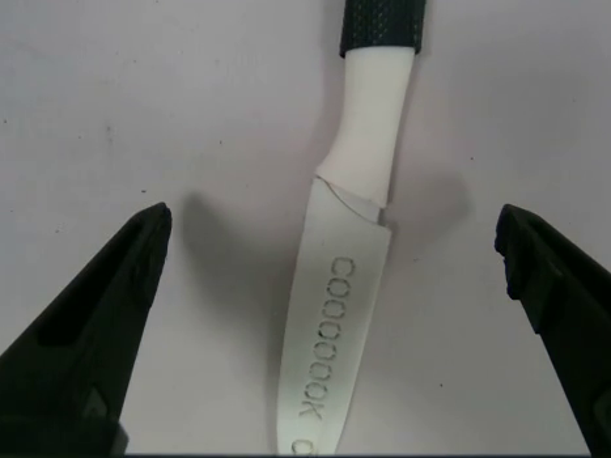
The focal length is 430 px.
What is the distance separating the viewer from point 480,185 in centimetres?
13.0

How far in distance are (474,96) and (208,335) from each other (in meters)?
0.109

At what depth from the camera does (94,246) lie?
12.9 cm

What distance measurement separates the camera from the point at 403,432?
145 millimetres

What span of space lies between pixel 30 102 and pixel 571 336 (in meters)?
0.149

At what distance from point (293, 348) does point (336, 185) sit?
0.168 feet

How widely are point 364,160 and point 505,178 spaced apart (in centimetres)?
4.6

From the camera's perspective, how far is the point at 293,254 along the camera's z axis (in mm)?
130

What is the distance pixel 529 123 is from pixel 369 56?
54 mm

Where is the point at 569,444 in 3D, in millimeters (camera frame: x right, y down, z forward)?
(93, 76, 149)

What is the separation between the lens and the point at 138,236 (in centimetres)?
10.1

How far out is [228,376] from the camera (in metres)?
0.138

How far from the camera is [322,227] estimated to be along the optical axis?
0.396 feet

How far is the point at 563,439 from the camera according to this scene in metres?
0.148

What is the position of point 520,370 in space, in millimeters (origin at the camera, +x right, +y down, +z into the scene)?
(72, 48, 142)

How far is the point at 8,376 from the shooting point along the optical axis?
0.216ft

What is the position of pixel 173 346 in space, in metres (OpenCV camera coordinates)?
(-0.042, 0.037, 0.136)

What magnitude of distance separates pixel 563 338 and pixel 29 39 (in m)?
0.155
